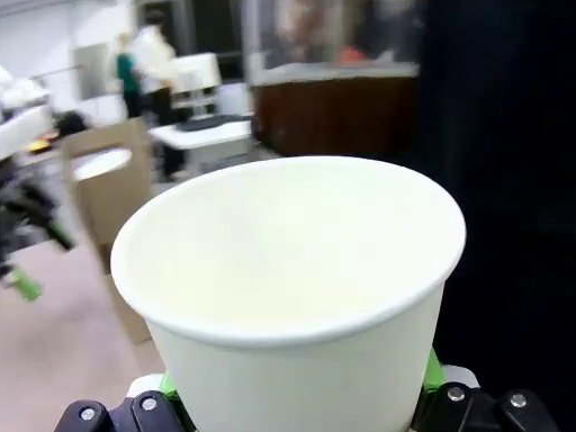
So which is further, pixel 215,55 or pixel 129,203?
=> pixel 215,55
Find the distance between pixel 20,37 and the camera. Answer in metres. A rough figure will do.
=> 4.7
Distance, pixel 215,55 to pixel 129,203? Answer in metres. A rough figure will do.
=> 6.5
the depth at pixel 47,36? Answer in metres. A rough figure will do.
=> 4.9
Of pixel 73,381 and pixel 71,8, which sits deeper in the scene?
=> pixel 71,8
